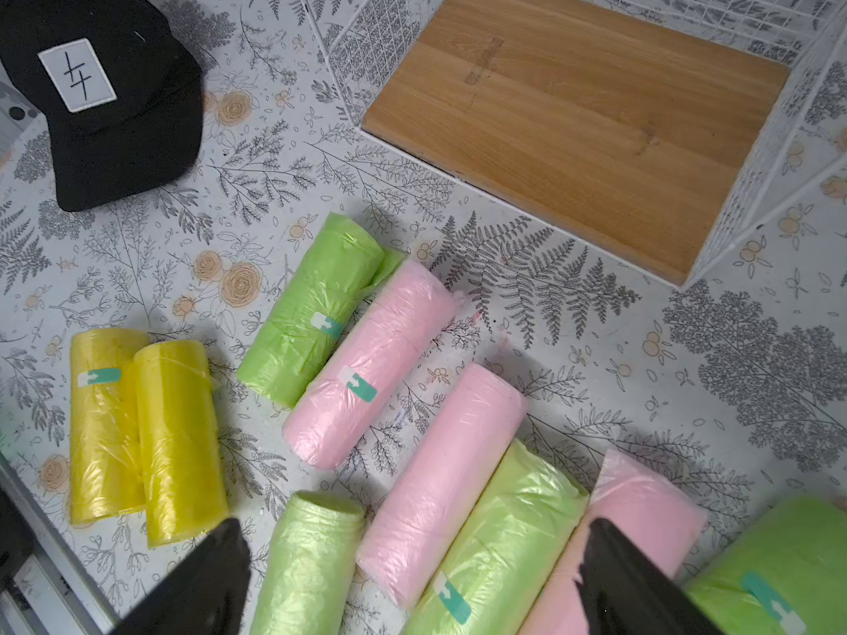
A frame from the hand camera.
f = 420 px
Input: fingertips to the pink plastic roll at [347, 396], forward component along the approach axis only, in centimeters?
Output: 16 centimeters
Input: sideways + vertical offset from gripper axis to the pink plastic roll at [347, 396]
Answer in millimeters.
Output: 47 millimeters to the left, 90 millimeters down
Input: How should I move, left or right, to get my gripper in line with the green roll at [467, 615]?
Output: right
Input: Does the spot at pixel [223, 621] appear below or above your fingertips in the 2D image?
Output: below
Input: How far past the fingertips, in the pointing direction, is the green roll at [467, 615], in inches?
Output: 3 inches
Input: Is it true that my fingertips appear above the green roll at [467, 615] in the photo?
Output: yes
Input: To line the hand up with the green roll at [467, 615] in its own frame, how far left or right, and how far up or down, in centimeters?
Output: 3 centimeters to the right, 16 centimeters down
